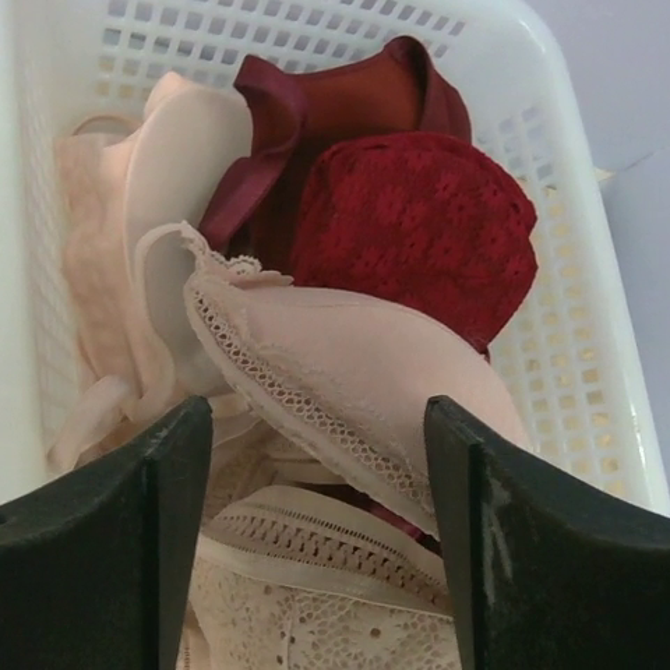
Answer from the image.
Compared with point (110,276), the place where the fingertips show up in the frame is lower.
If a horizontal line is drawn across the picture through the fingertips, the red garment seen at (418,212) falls above it.
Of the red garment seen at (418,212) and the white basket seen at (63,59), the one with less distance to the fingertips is the red garment.
